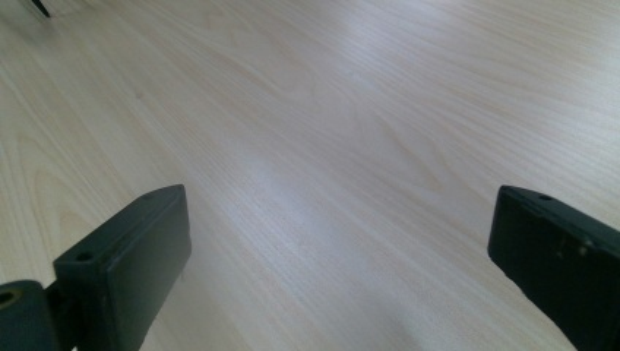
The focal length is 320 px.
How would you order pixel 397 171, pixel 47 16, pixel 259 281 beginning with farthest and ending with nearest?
1. pixel 47 16
2. pixel 397 171
3. pixel 259 281

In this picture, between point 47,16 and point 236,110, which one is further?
point 47,16

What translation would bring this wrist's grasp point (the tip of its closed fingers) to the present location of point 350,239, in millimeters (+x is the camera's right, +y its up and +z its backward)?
(13, -28, -61)

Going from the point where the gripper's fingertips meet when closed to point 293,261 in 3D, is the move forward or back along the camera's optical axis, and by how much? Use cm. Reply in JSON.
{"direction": "forward", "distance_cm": 5.5}

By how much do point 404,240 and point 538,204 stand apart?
99mm

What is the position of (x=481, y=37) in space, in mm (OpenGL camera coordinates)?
(145, 116, -265)

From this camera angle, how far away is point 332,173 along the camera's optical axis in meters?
0.20

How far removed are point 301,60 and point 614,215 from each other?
224mm

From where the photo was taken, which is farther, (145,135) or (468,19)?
(468,19)

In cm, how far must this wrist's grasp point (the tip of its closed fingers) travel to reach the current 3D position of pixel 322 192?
7.7

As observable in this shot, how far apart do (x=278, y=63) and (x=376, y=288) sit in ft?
0.60

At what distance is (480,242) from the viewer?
17.0 centimetres

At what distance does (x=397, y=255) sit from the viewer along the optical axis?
0.17 metres

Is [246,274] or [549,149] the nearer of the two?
[246,274]

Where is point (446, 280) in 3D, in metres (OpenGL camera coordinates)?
(0.069, -0.053, -0.160)

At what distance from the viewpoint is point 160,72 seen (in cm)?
25.3

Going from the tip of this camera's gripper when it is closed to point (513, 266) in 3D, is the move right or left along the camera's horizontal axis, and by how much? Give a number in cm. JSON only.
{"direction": "right", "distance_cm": 4.6}

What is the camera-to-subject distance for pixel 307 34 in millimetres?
274

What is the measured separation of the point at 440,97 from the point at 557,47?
0.12 meters

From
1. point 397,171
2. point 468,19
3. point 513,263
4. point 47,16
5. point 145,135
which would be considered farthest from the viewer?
point 47,16

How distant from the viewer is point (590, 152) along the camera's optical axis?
0.654ft

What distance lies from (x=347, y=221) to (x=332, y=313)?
1.94 inches

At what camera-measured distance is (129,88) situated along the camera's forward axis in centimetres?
24.4

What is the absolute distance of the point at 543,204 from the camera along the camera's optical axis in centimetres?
7.8

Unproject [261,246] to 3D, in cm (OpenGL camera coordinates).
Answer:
(-2.6, -3.9, -17.2)

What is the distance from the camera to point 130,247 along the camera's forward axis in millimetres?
64

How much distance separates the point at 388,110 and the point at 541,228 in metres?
0.16
